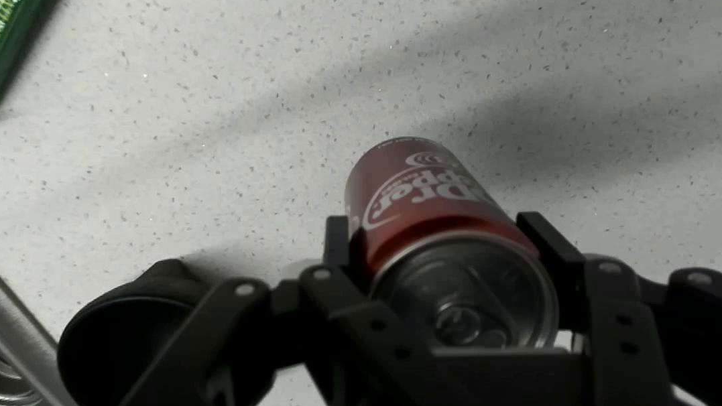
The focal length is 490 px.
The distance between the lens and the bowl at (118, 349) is 0.31 metres.
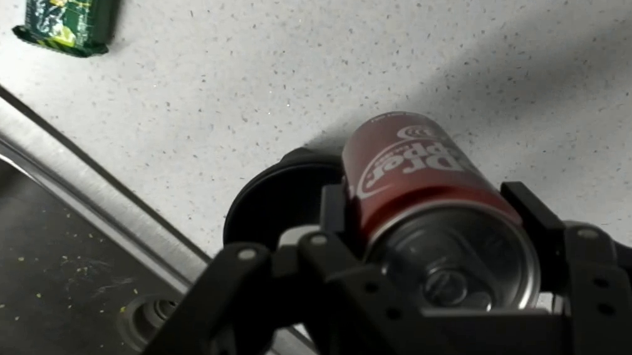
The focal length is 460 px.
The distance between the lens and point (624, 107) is 0.31 metres.
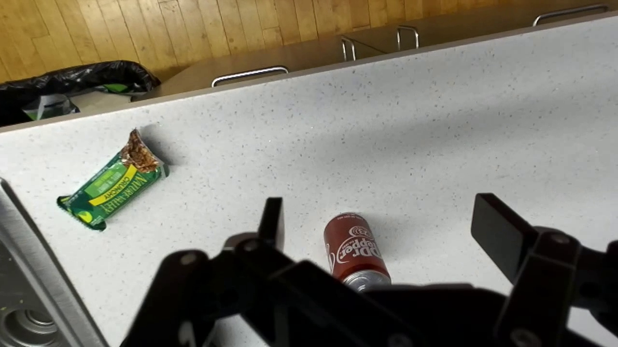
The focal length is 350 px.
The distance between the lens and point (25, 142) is 0.36 metres.
